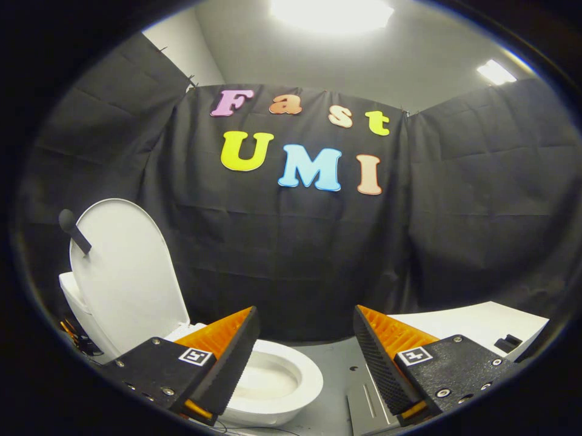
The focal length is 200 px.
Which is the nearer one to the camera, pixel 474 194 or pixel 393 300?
pixel 474 194

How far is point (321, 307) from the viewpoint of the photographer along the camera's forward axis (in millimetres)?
1046

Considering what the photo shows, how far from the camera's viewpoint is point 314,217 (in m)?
1.08

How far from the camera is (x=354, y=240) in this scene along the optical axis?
1.09 meters

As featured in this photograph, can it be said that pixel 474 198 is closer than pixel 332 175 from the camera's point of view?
Yes

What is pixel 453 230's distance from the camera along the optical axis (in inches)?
29.58

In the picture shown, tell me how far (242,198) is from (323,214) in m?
0.46

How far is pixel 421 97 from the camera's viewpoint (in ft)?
3.78

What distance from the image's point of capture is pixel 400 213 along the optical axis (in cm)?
106.9

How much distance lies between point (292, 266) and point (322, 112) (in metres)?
1.15

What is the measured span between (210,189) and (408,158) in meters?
1.28

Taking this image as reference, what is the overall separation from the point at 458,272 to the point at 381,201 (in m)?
0.66

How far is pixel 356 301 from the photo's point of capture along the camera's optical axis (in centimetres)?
106.6

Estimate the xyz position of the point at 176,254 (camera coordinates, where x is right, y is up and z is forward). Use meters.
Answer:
(-0.687, -0.233, 1.022)

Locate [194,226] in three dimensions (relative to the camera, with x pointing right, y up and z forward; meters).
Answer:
(-0.555, -0.052, 1.052)

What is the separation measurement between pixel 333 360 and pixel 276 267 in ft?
2.33

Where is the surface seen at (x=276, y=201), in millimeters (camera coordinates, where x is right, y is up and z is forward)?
(-80, 106, 1092)

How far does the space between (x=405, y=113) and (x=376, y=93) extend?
352mm

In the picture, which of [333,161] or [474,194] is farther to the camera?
[333,161]

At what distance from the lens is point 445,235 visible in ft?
2.60

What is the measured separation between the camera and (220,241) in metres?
1.05
